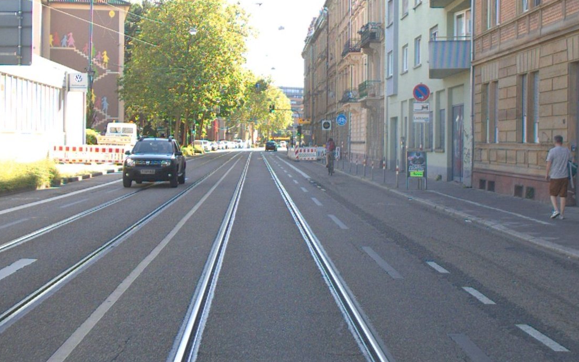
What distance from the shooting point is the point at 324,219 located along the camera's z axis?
1741 cm

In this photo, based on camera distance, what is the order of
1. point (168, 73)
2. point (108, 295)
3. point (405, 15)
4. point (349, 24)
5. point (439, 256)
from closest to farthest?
point (108, 295) → point (439, 256) → point (405, 15) → point (349, 24) → point (168, 73)

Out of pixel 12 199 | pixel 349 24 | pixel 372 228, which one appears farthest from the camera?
pixel 349 24

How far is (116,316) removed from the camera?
7.27m

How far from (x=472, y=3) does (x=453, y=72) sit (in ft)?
9.78

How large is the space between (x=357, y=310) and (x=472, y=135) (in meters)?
22.6

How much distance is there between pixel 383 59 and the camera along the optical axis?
51063mm

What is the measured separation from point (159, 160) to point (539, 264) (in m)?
18.7

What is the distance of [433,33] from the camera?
37.4 m

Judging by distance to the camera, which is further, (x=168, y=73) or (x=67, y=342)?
(x=168, y=73)

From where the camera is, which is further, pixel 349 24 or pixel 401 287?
pixel 349 24

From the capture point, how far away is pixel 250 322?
739cm

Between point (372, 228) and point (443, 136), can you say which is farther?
point (443, 136)

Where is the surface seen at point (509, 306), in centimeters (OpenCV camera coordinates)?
(215, 117, 843)

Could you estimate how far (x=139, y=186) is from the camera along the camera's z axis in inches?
1105

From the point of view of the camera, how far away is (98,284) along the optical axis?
8943 mm

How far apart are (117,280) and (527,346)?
447 centimetres

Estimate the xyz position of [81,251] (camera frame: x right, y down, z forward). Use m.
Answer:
(-2.81, 0.91, 11.51)

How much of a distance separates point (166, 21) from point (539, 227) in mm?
63680

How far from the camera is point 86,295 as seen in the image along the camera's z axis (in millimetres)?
8319

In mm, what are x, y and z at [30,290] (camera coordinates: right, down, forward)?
(-2565, 1036, 8501)

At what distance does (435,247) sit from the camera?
13.1m

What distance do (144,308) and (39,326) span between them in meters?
1.12
